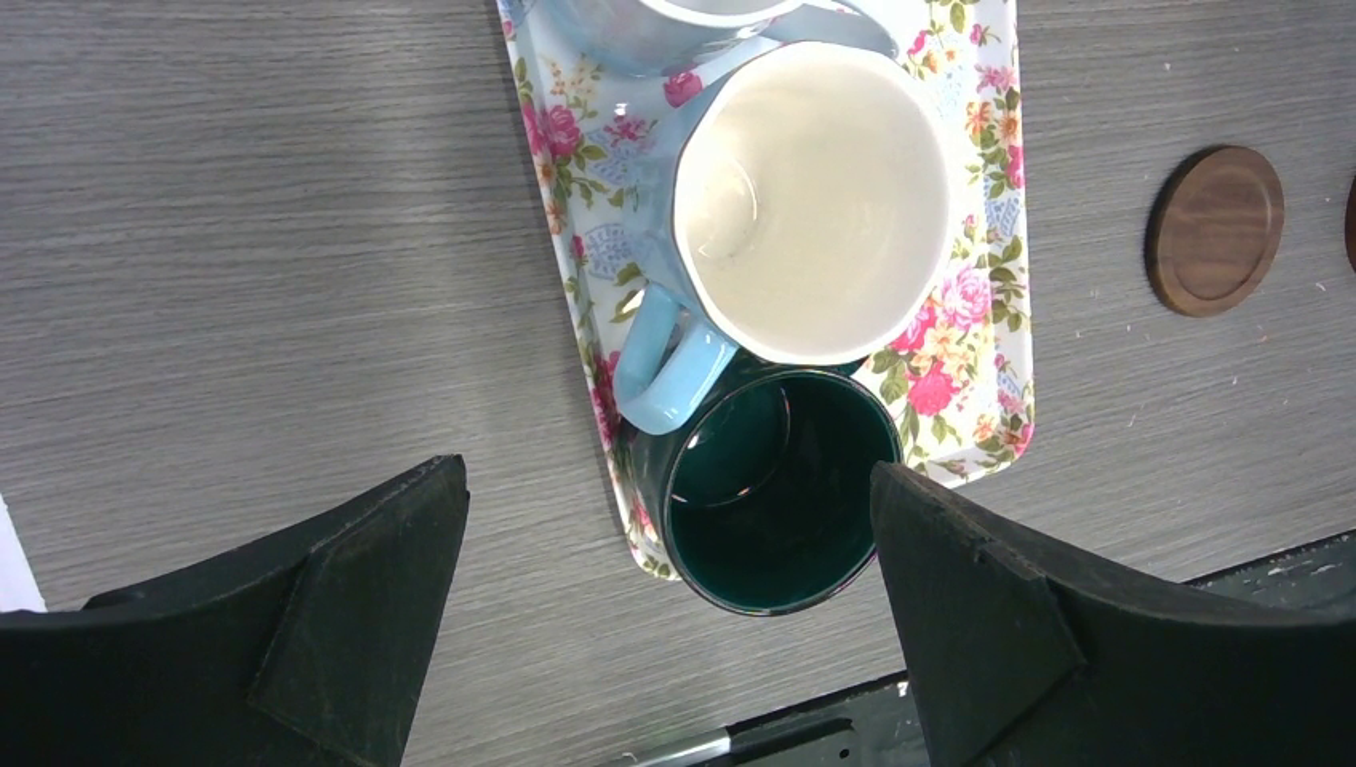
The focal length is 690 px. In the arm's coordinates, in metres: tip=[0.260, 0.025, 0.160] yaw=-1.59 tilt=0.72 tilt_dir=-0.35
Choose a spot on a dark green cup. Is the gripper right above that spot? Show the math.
Dark green cup: pixel (755, 478)
Going straight down, the gripper lands at: (610, 407)
Offset right in the image ≈ 0.081 m
Offset up in the image ≈ -0.055 m
Image right, in the arm's axes = (cos(yaw), sin(yaw)) = (cos(-1.59), sin(-1.59)) = (-0.019, -1.000)
Image up, in the arm's axes = (-sin(yaw), cos(yaw)) = (1.000, -0.019)
Move = offset right × image right + offset up × image up = 0.081 × (-0.019, -1.000) + (-0.055) × (1.000, -0.019) = (-0.057, -0.080) m
Target = tip + move = (0.260, 0.025) + (-0.057, -0.080) = (0.203, -0.055) m
Length of the move = √((-0.057)² + (-0.080)²) = 0.098 m
Lined up (within 0.02 m)? 0.098 ≥ 0.02, so no
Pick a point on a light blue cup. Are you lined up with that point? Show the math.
Light blue cup: pixel (789, 232)
Going straight down, the gripper lands at: (610, 407)
Offset right in the image ≈ 0.075 m
Offset up in the image ≈ 0.053 m
Image right, in the arm's axes = (cos(yaw), sin(yaw)) = (cos(-1.59), sin(-1.59)) = (-0.019, -1.000)
Image up, in the arm's axes = (-sin(yaw), cos(yaw)) = (1.000, -0.019)
Move = offset right × image right + offset up × image up = 0.075 × (-0.019, -1.000) + 0.053 × (1.000, -0.019) = (0.052, -0.076) m
Target = tip + move = (0.260, 0.025) + (0.052, -0.076) = (0.312, -0.051) m
Length of the move = √(0.052² + (-0.076)²) = 0.092 m
Lined up (within 0.02 m)? 0.092 ≥ 0.02, so no
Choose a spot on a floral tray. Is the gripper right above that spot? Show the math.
Floral tray: pixel (949, 376)
Going straight down, the gripper lands at: (610, 407)
Offset right in the image ≈ 0.186 m
Offset up in the image ≈ -0.014 m (measured in the arm's xy plane; from this camera angle, the point appears above the landing spot)
Image right, in the arm's axes = (cos(yaw), sin(yaw)) = (cos(-1.59), sin(-1.59)) = (-0.019, -1.000)
Image up, in the arm's axes = (-sin(yaw), cos(yaw)) = (1.000, -0.019)
Move = offset right × image right + offset up × image up = 0.186 × (-0.019, -1.000) + (-0.014) × (1.000, -0.019) = (-0.018, -0.186) m
Target = tip + move = (0.260, 0.025) + (-0.018, -0.186) = (0.242, -0.161) m
Length of the move = √((-0.018)² + (-0.186)²) = 0.187 m
Lined up (within 0.02 m)? 0.187 ≥ 0.02, so no
